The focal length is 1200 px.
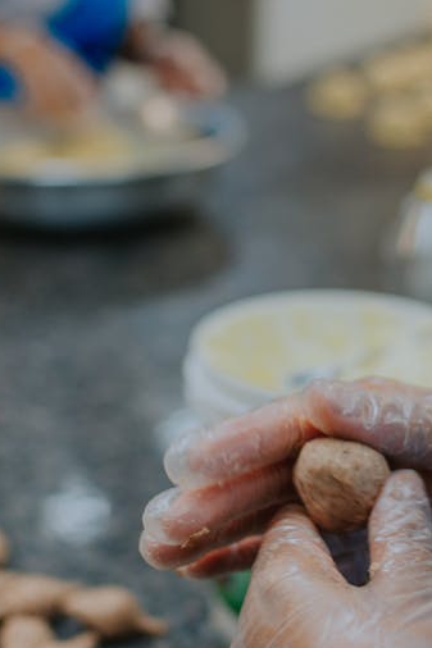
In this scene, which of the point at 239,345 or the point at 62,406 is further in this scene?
the point at 62,406

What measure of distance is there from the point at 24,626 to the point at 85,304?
858 millimetres

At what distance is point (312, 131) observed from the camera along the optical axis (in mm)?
2986

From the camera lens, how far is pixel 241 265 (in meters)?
2.00

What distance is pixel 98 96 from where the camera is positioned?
234 centimetres

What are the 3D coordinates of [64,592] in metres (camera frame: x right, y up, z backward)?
(-0.14, -0.24, -1.09)

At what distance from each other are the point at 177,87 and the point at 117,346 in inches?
48.2

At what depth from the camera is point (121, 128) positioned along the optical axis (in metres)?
2.44

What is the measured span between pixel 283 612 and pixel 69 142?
1.75 m

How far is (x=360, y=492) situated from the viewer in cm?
73

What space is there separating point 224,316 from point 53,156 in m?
1.17

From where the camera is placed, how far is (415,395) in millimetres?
808

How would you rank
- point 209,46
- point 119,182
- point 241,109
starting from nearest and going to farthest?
point 119,182 → point 241,109 → point 209,46

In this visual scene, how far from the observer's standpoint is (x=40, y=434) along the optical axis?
4.68 feet

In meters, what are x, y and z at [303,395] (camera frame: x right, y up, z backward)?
(0.06, -0.05, -0.79)

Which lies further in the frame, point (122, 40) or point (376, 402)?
point (122, 40)

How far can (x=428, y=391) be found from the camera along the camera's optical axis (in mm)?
827

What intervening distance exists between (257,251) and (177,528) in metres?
1.35

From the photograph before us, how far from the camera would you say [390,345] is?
45.4 inches

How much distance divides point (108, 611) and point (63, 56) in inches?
58.6

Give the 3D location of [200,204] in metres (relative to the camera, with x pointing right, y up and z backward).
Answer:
(-0.03, 0.23, -2.31)

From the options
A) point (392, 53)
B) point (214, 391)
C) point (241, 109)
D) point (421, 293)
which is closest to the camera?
point (214, 391)

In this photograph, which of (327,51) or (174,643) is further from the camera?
(327,51)
